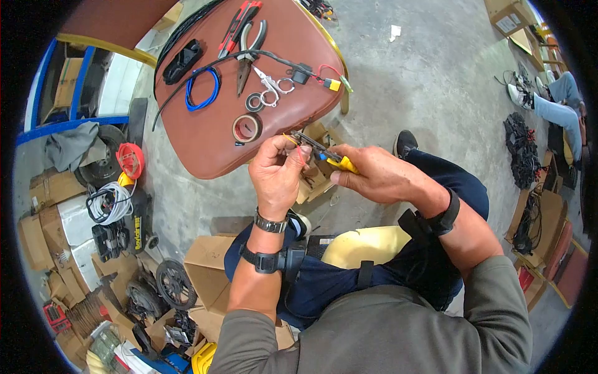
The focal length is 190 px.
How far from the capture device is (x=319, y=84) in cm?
26.9

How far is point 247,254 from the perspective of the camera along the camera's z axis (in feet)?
1.00

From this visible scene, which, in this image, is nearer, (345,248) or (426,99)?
(345,248)

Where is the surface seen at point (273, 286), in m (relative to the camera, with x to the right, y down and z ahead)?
(-0.055, 0.174, 0.313)

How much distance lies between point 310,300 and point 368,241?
256 mm

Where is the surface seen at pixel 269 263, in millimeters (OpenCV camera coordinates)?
(-57, 121, 296)

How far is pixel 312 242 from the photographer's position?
78.2 centimetres

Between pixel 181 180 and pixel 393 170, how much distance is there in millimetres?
1014

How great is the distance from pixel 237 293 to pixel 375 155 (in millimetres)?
319

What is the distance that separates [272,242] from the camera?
0.30 m

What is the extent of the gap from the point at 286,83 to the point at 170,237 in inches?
49.35

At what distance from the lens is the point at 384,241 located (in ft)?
1.74

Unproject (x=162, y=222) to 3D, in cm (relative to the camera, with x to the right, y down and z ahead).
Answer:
(-95.1, 21.6, 101.5)

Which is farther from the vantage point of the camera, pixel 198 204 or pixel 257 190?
pixel 198 204

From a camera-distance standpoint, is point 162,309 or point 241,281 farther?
point 162,309

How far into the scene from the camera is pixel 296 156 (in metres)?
0.26

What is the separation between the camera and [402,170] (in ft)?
0.75

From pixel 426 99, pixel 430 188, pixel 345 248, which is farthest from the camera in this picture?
pixel 426 99

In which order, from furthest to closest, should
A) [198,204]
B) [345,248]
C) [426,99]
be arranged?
[198,204] > [426,99] > [345,248]

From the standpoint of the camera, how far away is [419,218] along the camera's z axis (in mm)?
260

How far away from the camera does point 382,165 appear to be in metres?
0.23

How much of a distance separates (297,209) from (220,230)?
1.484 ft

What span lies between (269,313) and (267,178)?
25.5 cm
